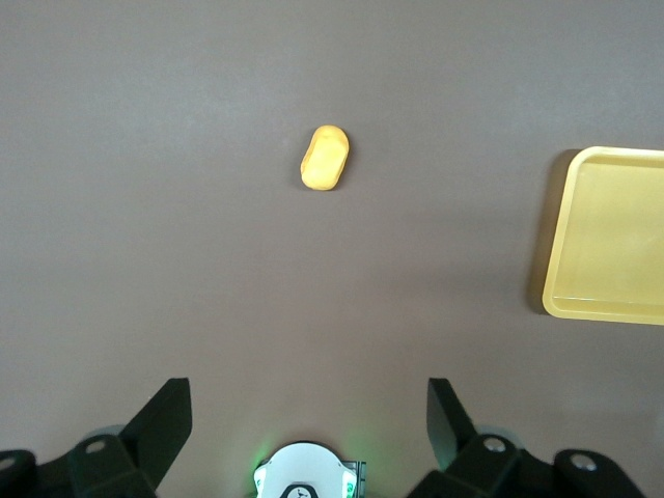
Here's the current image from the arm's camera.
Q1. Work out whether the point at [182, 462] or the point at [471, 454] is the more distant one.
A1. the point at [182, 462]

Q2. Give the depth of the point at [251, 348] relative to the camera.
A2. ~68.6 cm

Q3. Please tell me the depth of the point at [432, 334] as seen from the camera.
A3. ~66.7 cm

Q4. What's the distance from my viewpoint to the point at [236, 381]?
A4. ~70.3 cm

Q5. How far is it from the point at [236, 381] over to the point at [575, 297]?
A5. ~58.5 cm

Q6. Report the point-to-point distance between the point at [432, 334] and the point at [182, 462].
A6. ~52.3 cm

Q7. From where this photo was taken, how far away is the point at [423, 370]?
A7. ~68.3 cm

